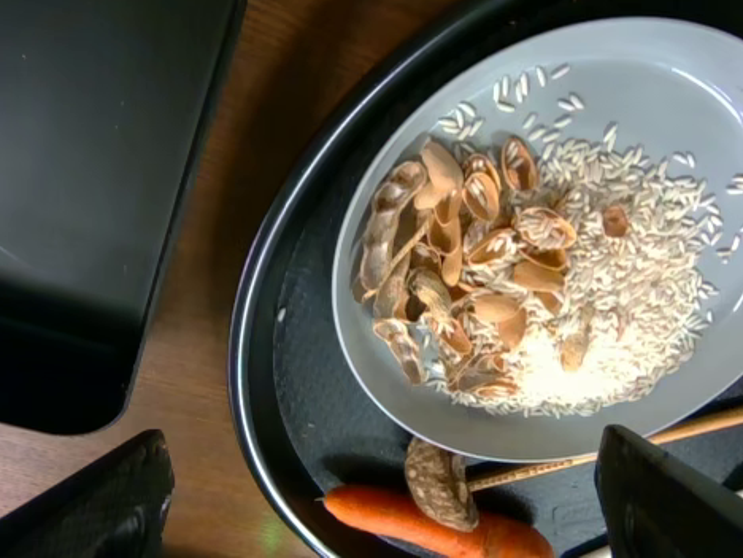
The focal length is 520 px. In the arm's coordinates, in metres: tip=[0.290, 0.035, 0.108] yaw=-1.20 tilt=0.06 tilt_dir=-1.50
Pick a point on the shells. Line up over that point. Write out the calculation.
Shells: at (459, 247)
Spot straight below the gripper: (371, 232)
Gap right in the picture ≈ 0.032 m
Gap up in the picture ≈ -0.006 m
Picture right, in the arm's axes = (cos(yaw), sin(yaw)) = (cos(-1.20), sin(-1.20)) = (0.362, -0.932)
Picture up, in the arm's axes = (-sin(yaw), cos(yaw)) = (0.932, 0.362)
Move = gap right · picture right + gap up · picture up = 0.032 · (0.362, -0.932) + (-0.006) · (0.932, 0.362) = (0.006, -0.032) m
New position = tip + move = (0.290, 0.035) + (0.006, -0.032) = (0.296, 0.003) m
Length of the move = √(0.006² + (-0.032)²) = 0.033 m
Lined up already (within 0.02 m)? 0.033 ≥ 0.02, so no
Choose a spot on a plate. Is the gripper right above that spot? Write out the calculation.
Plate: at (737, 129)
Spot straight below the gripper: (371, 232)
Gap right in the picture ≈ 0.134 m
Gap up in the picture ≈ 0.037 m
Picture right, in the arm's axes = (cos(yaw), sin(yaw)) = (cos(-1.20), sin(-1.20)) = (0.362, -0.932)
Picture up, in the arm's axes = (-sin(yaw), cos(yaw)) = (0.932, 0.362)
Move = gap right · picture right + gap up · picture up = 0.134 · (0.362, -0.932) + 0.037 · (0.932, 0.362) = (0.083, -0.111) m
New position = tip + move = (0.290, 0.035) + (0.083, -0.111) = (0.373, -0.076) m
Length of the move = √(0.083² + (-0.111)²) = 0.139 m
Lined up (within 0.02 m)? 0.139 ≥ 0.02, so no
